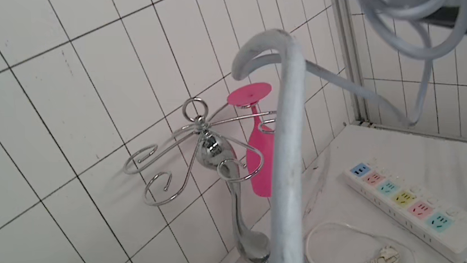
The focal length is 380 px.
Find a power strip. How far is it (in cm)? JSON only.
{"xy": [454, 232], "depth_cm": 60.1}
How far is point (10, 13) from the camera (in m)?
0.451
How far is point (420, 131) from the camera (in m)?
0.952
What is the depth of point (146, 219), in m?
0.621
